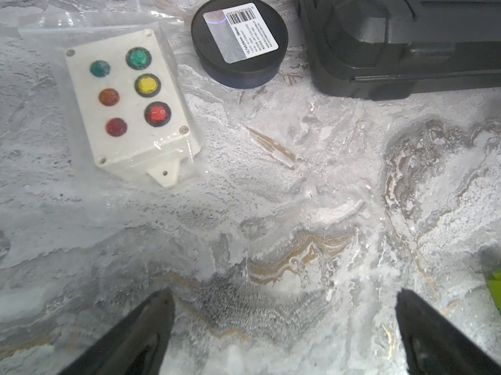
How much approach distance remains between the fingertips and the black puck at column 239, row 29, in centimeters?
17.9 centimeters.
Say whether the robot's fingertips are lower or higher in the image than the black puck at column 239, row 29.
Lower.
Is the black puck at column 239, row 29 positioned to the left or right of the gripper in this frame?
Left.
